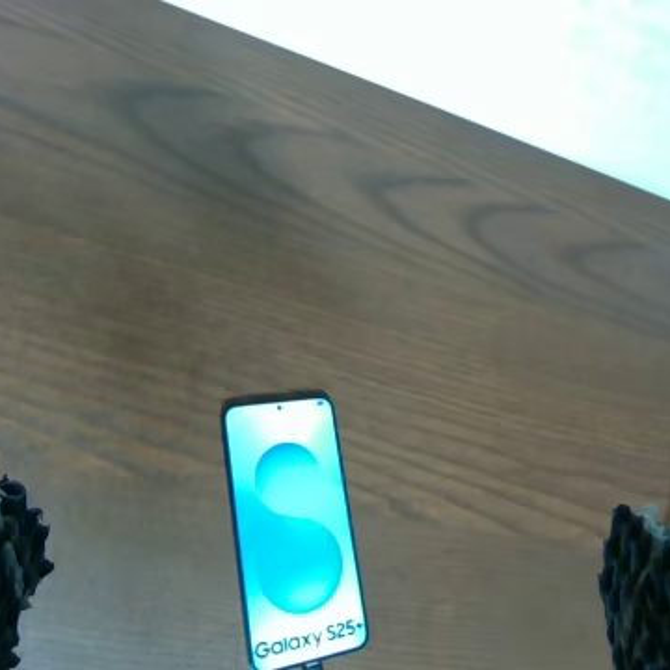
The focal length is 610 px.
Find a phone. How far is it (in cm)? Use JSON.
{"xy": [291, 509], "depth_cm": 37.7}
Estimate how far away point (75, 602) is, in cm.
32.6
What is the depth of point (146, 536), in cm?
34.8
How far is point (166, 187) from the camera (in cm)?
41.6
